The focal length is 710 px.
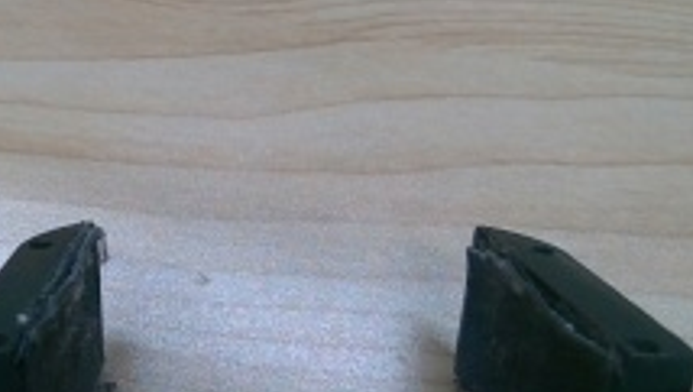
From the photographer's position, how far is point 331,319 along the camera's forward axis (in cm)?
11.1

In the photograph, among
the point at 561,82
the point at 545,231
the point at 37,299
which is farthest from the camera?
the point at 561,82

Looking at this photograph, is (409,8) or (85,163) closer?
(85,163)

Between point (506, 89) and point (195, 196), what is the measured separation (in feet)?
0.211

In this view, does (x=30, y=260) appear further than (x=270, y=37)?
No

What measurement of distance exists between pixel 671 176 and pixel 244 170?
76 mm

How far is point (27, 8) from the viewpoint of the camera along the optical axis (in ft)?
0.458

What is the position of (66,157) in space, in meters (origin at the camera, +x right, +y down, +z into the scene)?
(-0.050, -0.007, 0.120)

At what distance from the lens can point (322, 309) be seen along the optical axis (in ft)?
0.367

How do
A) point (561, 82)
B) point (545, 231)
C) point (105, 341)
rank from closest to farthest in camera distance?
1. point (105, 341)
2. point (545, 231)
3. point (561, 82)

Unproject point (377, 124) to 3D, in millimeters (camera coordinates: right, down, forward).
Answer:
(5, -13, 135)

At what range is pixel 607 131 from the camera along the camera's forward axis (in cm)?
14.2

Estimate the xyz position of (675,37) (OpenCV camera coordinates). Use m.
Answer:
(0.065, -0.032, 0.159)

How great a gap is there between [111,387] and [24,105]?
0.192ft

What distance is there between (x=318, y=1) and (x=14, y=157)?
0.070m

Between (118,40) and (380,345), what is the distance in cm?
7.9

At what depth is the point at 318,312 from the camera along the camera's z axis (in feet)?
0.365

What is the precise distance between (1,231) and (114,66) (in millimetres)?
41

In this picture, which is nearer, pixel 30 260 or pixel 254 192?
pixel 30 260

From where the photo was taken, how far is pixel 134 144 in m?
0.124

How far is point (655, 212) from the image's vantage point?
0.132 m

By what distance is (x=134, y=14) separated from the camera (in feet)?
0.467

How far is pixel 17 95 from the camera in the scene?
4.98 inches
